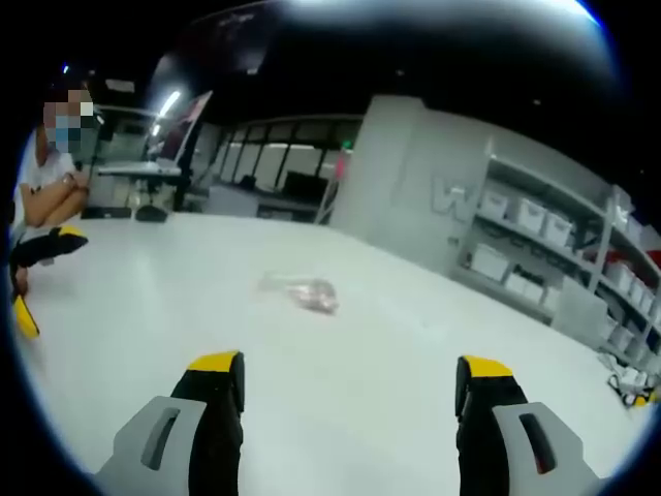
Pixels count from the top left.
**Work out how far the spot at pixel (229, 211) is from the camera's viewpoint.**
213.3 cm

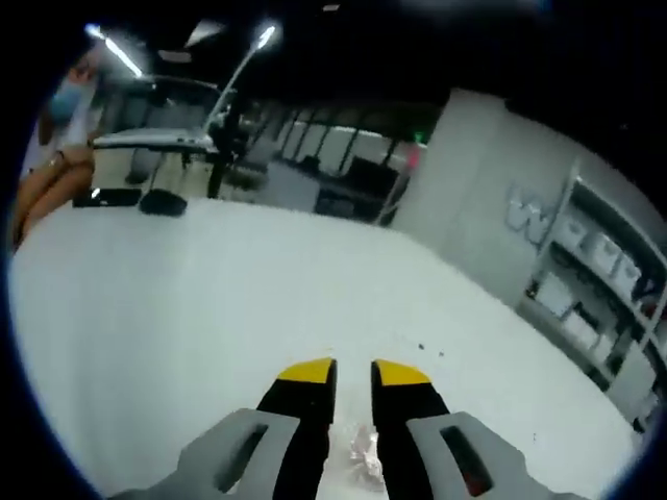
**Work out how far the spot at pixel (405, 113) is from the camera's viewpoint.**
306.2 cm

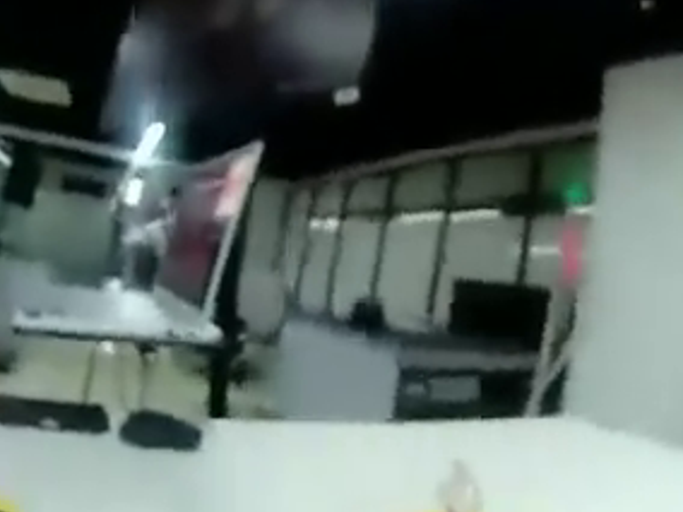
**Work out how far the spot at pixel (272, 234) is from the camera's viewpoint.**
555.1 cm

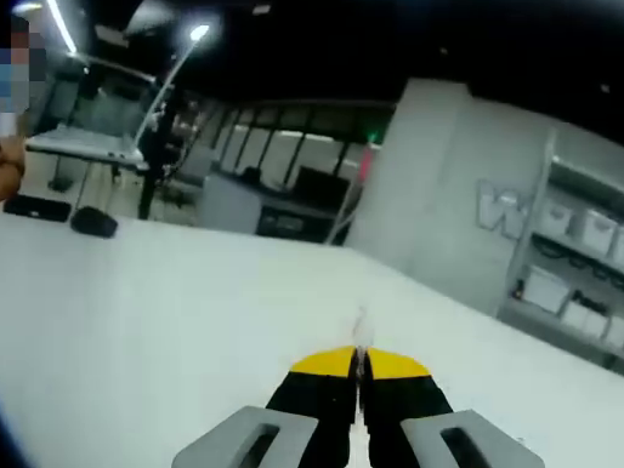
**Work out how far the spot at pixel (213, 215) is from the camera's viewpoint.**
234.6 cm

